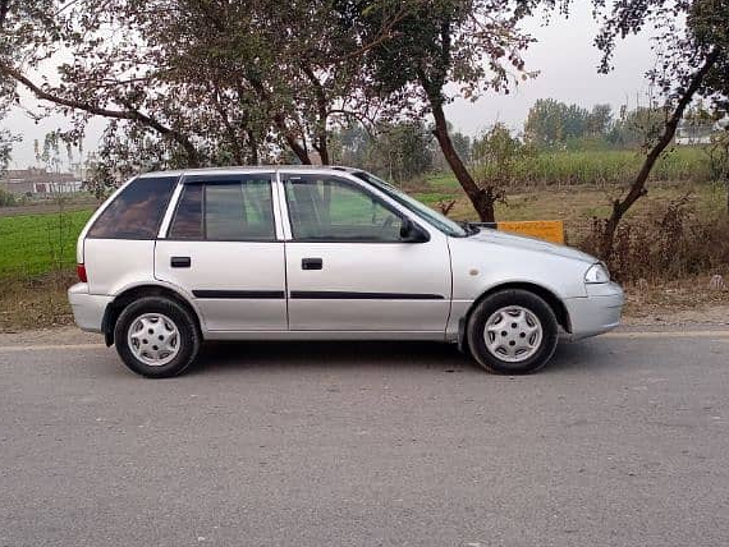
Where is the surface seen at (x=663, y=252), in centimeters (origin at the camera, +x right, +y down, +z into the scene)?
(361, -25, 1062)

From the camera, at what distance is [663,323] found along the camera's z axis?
825 centimetres

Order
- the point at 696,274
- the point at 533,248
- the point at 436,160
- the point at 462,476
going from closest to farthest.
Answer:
the point at 462,476, the point at 533,248, the point at 696,274, the point at 436,160

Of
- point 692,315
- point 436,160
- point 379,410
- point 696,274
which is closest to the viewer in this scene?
point 379,410

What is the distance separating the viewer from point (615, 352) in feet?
23.6

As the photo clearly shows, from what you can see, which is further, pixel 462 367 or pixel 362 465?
pixel 462 367

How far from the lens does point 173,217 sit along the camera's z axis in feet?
22.6

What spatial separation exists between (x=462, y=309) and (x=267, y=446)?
215 cm

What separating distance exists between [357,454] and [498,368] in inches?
77.7

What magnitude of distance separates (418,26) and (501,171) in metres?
2.68

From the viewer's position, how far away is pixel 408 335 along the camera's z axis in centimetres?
671

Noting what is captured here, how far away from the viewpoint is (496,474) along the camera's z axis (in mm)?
4540

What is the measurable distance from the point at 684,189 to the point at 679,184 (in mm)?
2361

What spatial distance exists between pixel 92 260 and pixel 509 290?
330 cm

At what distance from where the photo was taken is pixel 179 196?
694 centimetres

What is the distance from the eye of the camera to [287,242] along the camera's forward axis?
673cm

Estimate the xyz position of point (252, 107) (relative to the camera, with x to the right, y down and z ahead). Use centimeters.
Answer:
(-124, -183, 951)

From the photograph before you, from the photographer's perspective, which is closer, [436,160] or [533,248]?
[533,248]

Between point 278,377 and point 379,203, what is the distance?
61.8 inches

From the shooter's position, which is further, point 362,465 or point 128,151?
point 128,151

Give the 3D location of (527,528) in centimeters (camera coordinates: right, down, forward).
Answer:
(74, 116, 390)

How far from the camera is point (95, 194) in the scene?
11.1m

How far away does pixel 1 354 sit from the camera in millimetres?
7622
